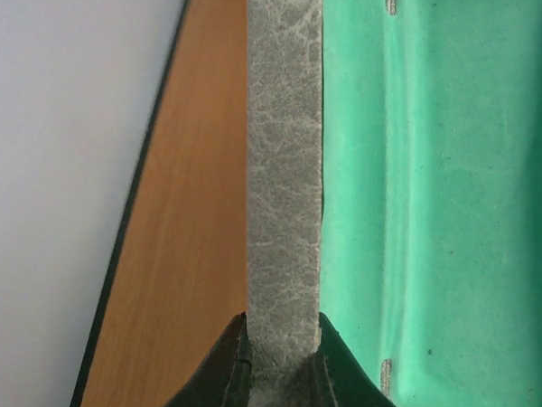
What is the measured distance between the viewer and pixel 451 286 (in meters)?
0.133

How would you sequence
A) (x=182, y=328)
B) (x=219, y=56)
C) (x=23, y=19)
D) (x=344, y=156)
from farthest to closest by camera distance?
(x=219, y=56) → (x=23, y=19) → (x=182, y=328) → (x=344, y=156)

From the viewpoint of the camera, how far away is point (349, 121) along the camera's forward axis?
124 millimetres

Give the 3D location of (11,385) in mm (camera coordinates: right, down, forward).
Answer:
(-234, 164, 315)

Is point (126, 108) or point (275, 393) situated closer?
point (275, 393)

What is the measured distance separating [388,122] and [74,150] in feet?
1.208

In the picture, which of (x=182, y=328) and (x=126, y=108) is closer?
(x=182, y=328)

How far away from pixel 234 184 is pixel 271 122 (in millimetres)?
299

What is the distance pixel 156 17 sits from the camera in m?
0.526

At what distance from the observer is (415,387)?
0.132 metres

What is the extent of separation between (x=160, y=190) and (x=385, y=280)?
1.066ft

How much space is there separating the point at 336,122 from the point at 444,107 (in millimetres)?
44

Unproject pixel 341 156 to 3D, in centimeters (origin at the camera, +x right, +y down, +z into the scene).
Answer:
(2.5, -1.7, 12.4)

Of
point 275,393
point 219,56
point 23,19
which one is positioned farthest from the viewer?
point 219,56

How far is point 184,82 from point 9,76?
0.189 meters

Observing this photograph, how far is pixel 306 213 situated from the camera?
6.8 centimetres

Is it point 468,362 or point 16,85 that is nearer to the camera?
point 468,362

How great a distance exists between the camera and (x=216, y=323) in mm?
314

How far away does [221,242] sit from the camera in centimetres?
34.4

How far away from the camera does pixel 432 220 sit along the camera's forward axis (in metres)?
0.134

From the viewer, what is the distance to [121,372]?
33.6 centimetres

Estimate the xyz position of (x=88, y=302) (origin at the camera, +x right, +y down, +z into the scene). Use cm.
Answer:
(-20.3, 11.0, 39.1)

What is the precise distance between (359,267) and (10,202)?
33.8 centimetres
